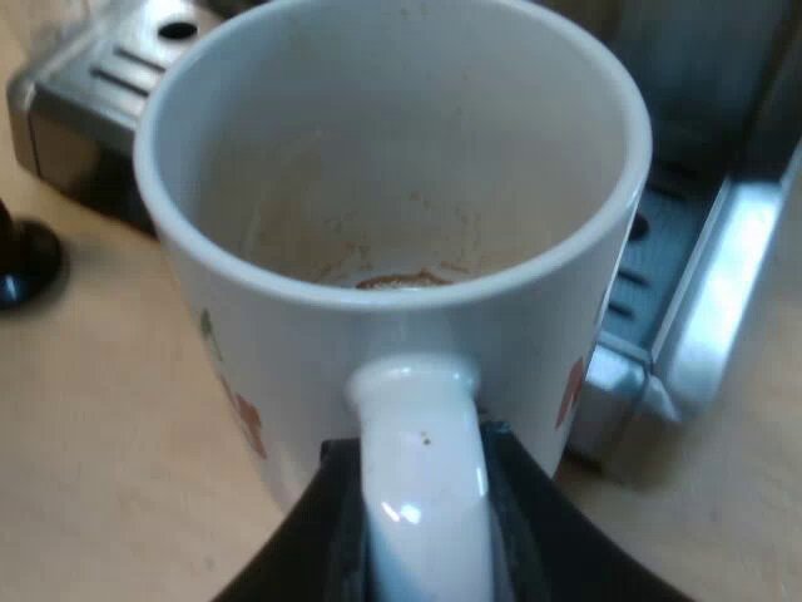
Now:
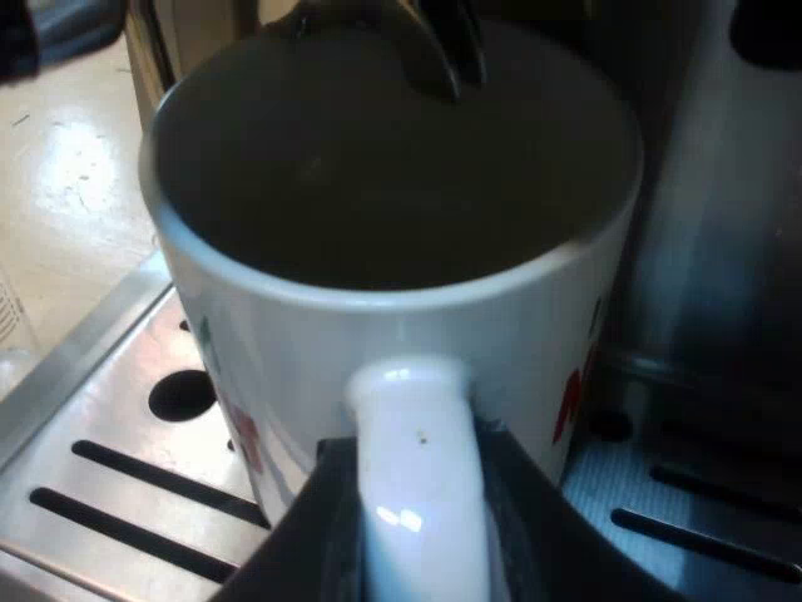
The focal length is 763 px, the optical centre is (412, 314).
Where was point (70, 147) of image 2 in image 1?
out of view
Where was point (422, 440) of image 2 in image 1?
moved
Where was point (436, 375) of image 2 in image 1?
moved
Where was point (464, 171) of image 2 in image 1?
out of view
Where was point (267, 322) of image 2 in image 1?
moved
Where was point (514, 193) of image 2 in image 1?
out of view
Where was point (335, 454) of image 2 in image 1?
on the gripper
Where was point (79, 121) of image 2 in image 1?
out of view
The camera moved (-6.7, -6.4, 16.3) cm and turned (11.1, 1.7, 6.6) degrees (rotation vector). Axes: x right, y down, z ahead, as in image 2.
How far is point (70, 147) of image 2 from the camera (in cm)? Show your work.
In image 1: out of view, so can't triangulate
Depth: about 41.8 cm
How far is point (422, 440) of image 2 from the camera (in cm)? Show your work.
In image 1: it moved, so can't triangulate
Depth: about 9.9 cm
